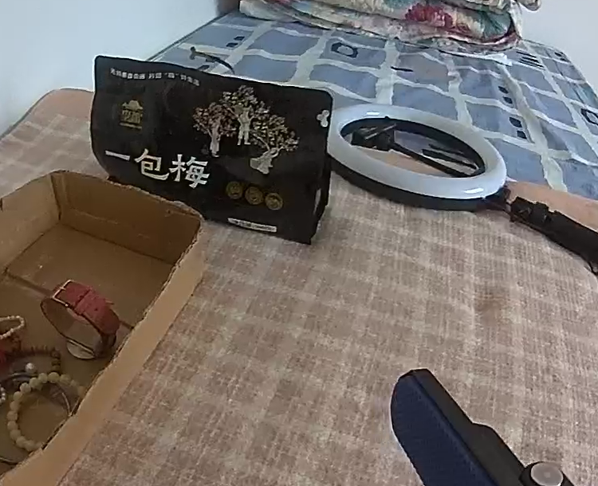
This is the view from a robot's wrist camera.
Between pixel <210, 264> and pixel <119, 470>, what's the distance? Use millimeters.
202 mm
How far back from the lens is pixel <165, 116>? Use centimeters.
42.9 cm
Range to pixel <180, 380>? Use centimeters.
33.0 cm
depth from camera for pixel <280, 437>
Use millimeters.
306 mm
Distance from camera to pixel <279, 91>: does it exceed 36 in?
no
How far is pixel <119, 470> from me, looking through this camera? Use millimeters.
269 mm
